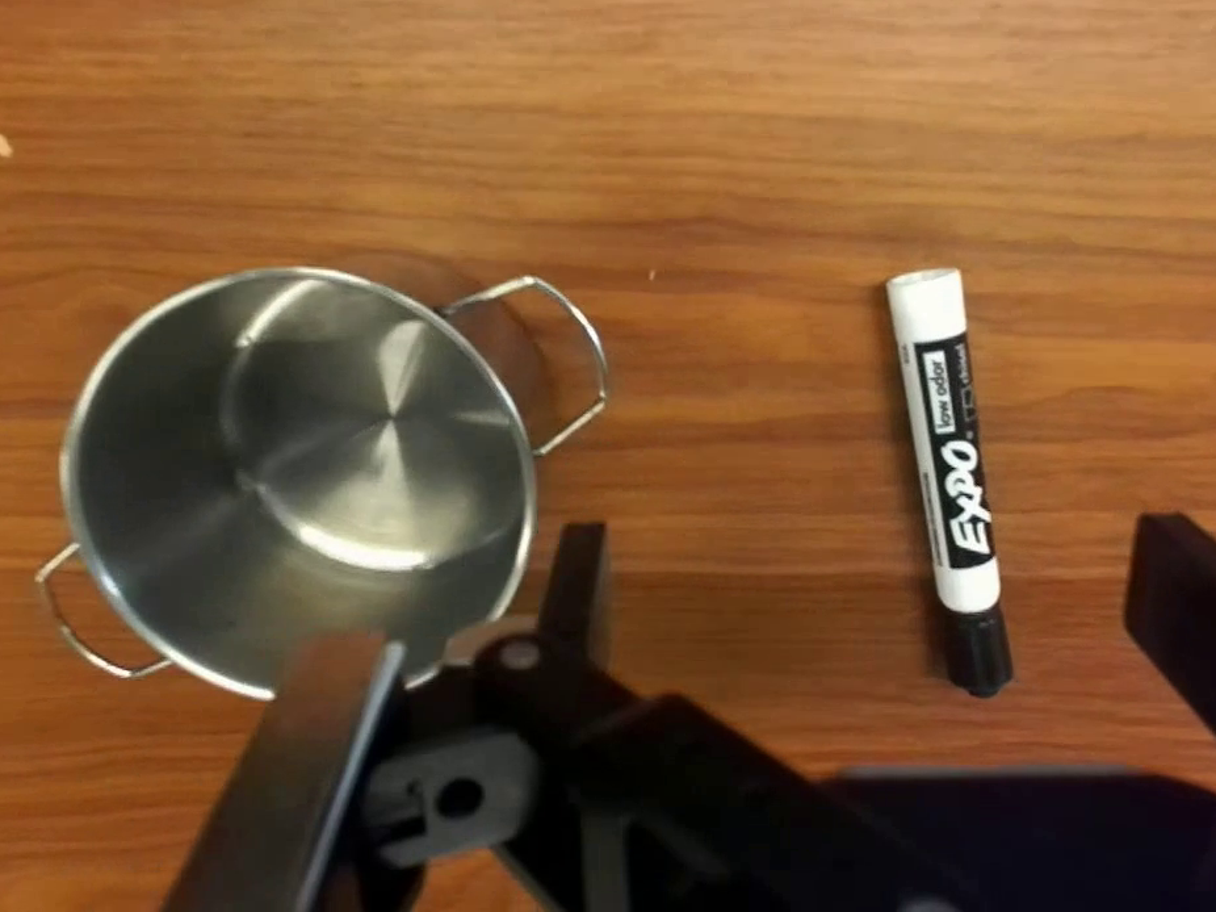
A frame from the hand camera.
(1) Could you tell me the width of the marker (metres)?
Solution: 0.018 m
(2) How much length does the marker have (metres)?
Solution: 0.125 m
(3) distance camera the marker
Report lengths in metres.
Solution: 0.263 m
